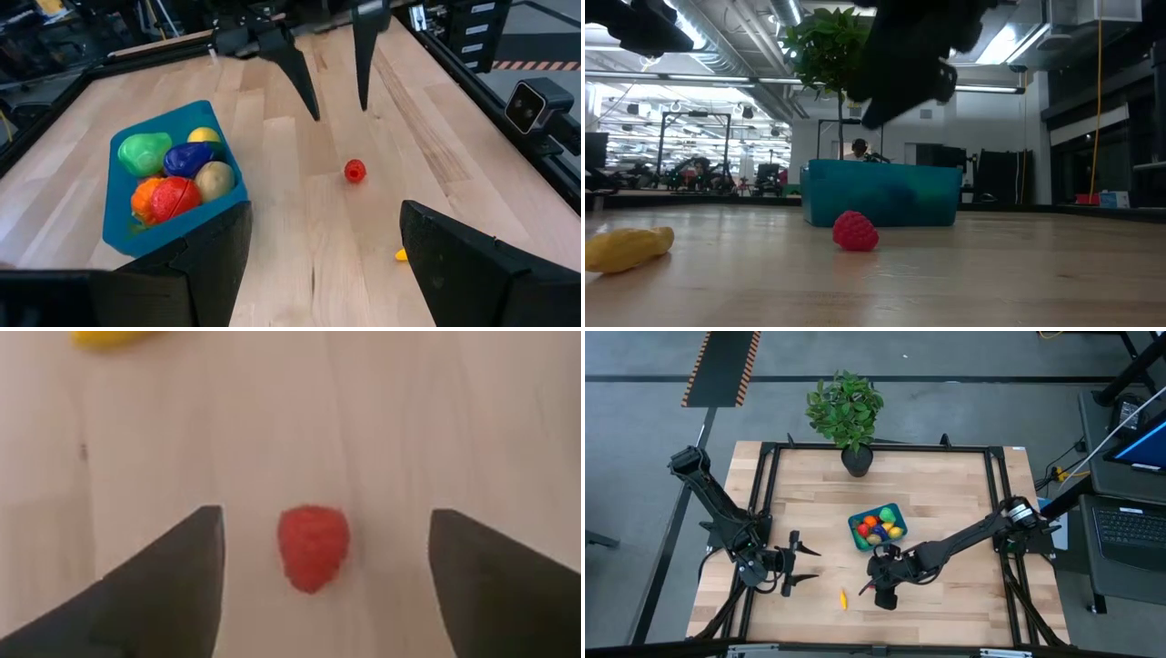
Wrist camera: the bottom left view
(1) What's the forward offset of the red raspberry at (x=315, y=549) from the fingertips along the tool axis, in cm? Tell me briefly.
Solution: The approach depth from the fingertips to the red raspberry at (x=315, y=549) is about 6.0 cm.
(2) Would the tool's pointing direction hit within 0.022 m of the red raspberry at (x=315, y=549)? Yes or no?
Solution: No
